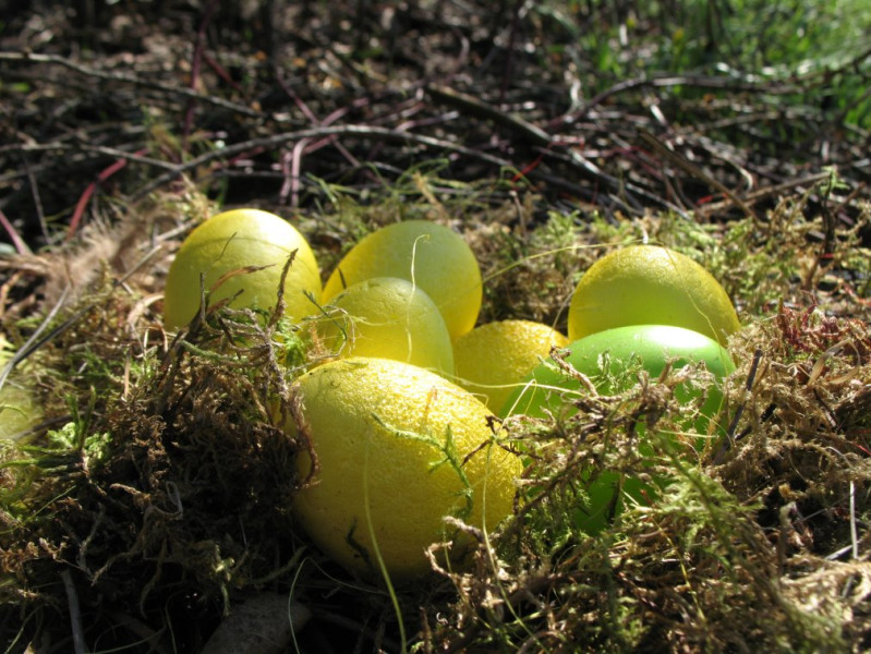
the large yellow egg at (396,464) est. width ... 4.6 centimeters
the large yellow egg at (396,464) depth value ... 24.4 centimeters
